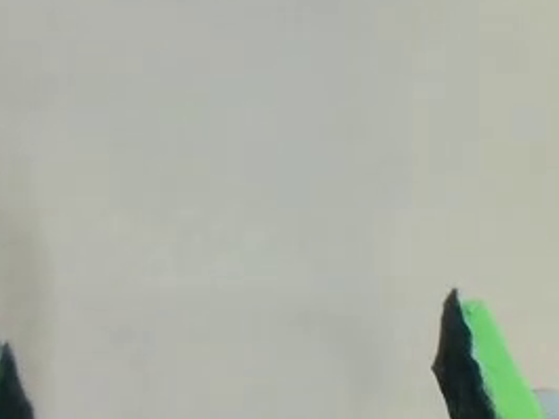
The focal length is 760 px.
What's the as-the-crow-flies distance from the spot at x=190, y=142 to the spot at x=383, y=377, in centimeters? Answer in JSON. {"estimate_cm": 13.4}
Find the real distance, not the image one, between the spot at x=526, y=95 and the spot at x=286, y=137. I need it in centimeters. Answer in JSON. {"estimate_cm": 10.6}
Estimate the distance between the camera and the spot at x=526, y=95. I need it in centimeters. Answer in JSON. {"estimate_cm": 31.8}
